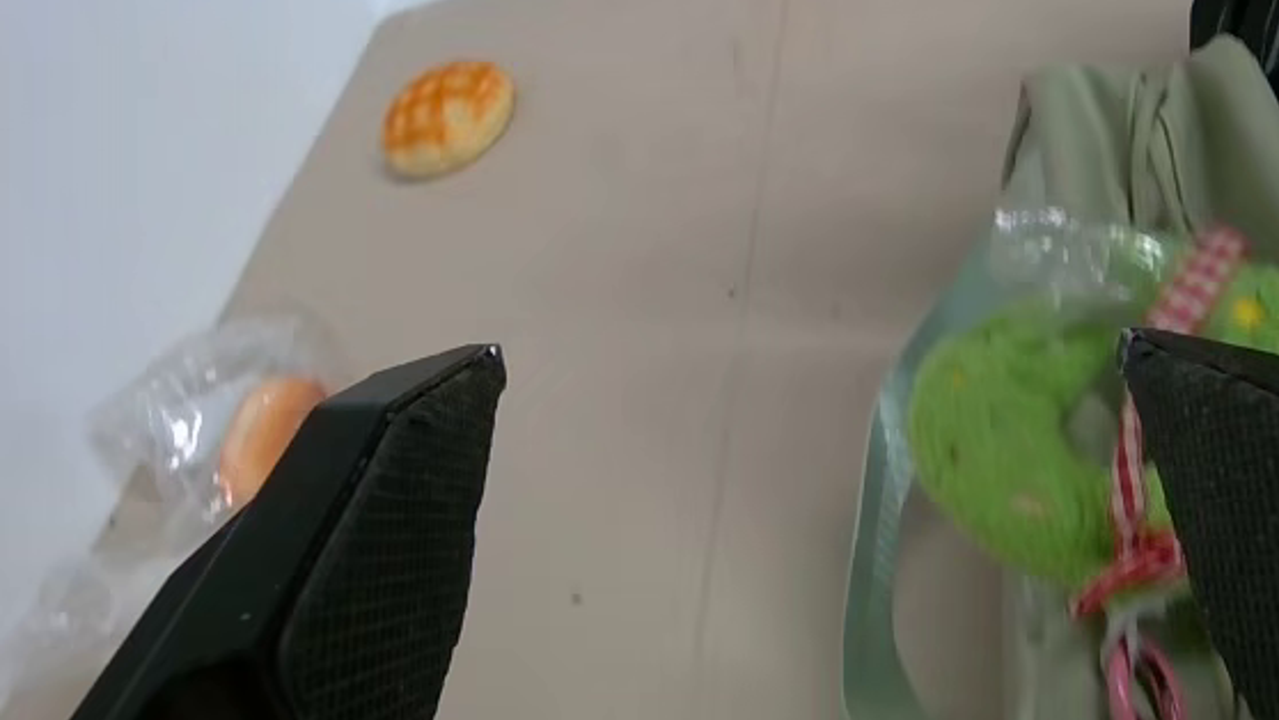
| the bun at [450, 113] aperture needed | 0.090 metres |
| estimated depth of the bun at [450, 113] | 0.577 metres |
